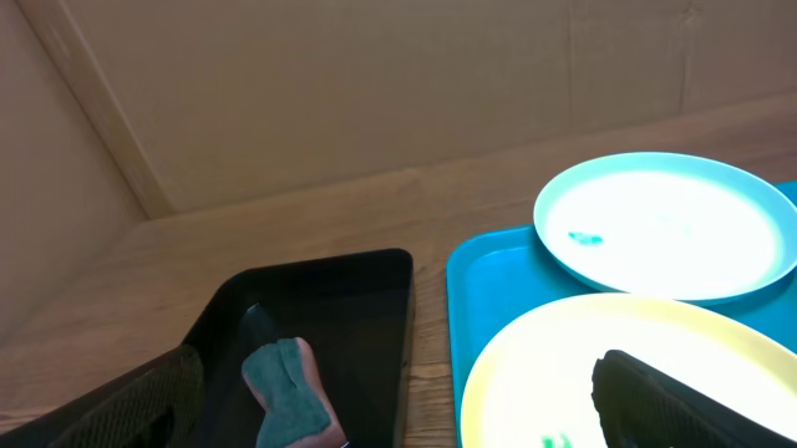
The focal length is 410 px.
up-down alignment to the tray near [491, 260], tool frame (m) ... 0.122 down
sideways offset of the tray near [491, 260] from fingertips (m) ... 0.084 right
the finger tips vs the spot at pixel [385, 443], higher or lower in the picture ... higher
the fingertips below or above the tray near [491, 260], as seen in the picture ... below
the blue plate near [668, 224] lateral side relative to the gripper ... right
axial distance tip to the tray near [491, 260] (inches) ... 9.9
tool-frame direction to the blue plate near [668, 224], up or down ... down
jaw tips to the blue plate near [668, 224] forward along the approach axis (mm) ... 237
